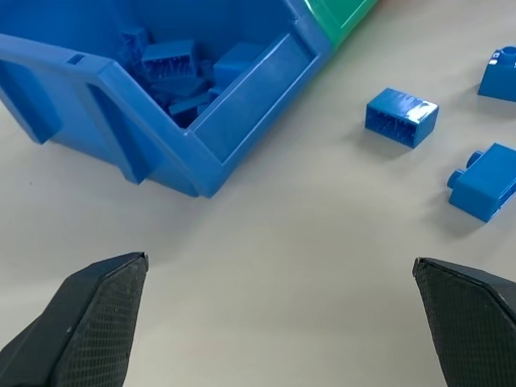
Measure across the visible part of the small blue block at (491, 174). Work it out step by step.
Physical span ≈ 3.7 cm
Edge pixels: (461, 207), (515, 150)
Span in the image = √((515 − 461)² + (207 − 150)²) = 79 px
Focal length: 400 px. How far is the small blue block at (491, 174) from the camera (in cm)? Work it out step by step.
Distance from the camera = focal length × physical span / span in the image = 400 × 3.7 / 79 = 18.7 cm
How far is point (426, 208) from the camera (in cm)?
18.3
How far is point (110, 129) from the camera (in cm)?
18.6
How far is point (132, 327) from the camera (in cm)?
9.1
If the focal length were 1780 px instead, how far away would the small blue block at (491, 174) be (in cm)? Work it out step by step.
Distance from the camera = focal length × physical span / span in the image = 1780 × 3.7 / 79 = 83.4 cm
